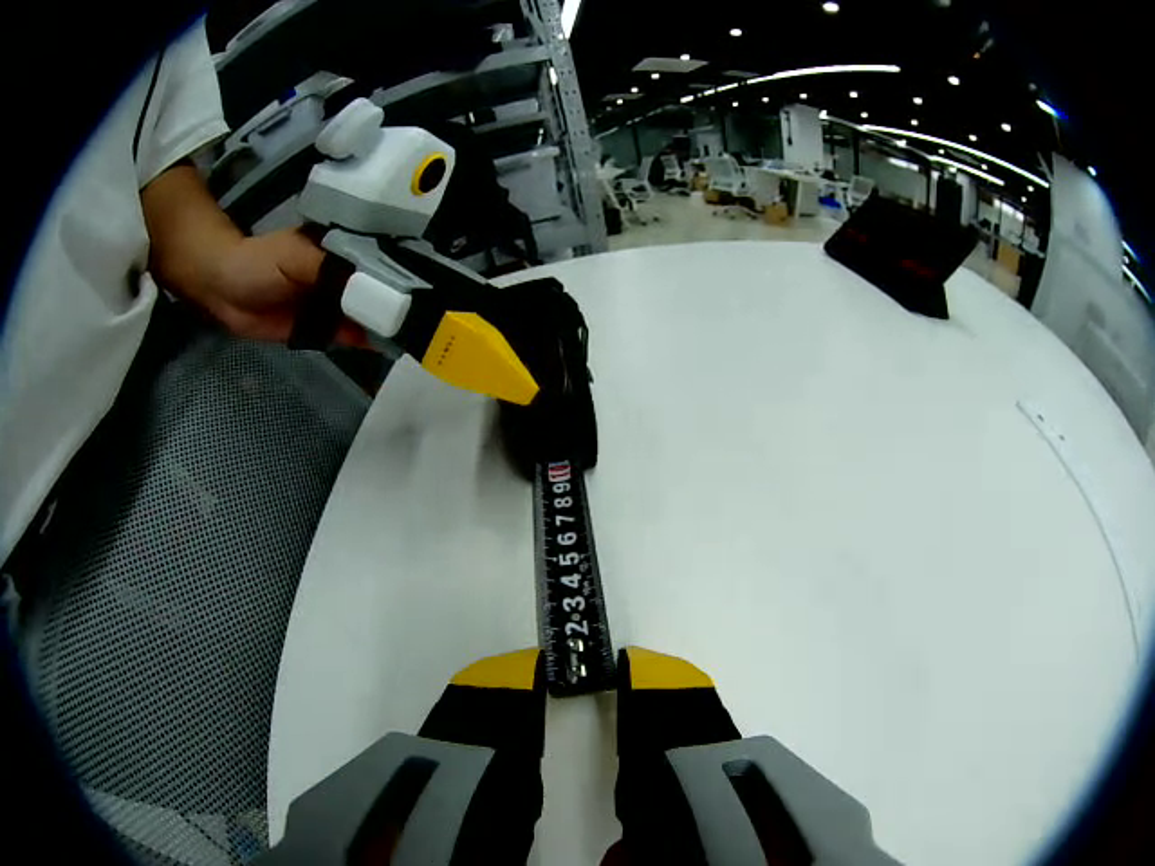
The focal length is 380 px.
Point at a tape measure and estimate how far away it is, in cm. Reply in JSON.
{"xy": [571, 603], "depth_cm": 12.3}
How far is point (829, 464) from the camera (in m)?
0.17
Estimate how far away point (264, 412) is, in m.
0.21
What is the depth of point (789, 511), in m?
0.16
